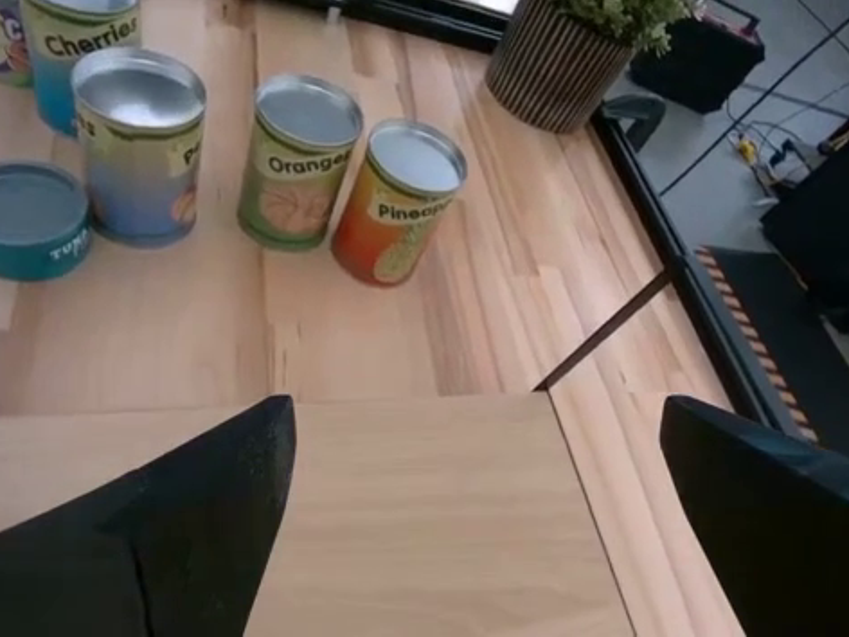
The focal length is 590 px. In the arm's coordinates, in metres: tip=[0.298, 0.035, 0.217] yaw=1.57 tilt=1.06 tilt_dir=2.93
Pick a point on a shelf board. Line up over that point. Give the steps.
Shelf board: pixel (402, 511)
Going straight down, the gripper lands at: (301, 618)
Gap right in the image ≈ 0.044 m
Gap up in the image ≈ 0.053 m
Image right, in the arm's axes = (cos(yaw), sin(yaw)) = (cos(1.57), sin(1.57)) = (0.001, 1.000)
Image up, in the arm's axes = (-sin(yaw), cos(yaw)) = (-1.000, 0.001)
Move = gap right · image right + gap up · image up = 0.044 · (0.001, 1.000) + 0.053 · (-1.000, 0.001) = (-0.053, 0.044) m
Target = tip + move = (0.298, 0.035) + (-0.053, 0.044) = (0.245, 0.079) m
Distance to move = √((-0.053)² + 0.044²) = 0.069 m
Lined up already (within 0.02 m)? 0.069 ≥ 0.02, so no
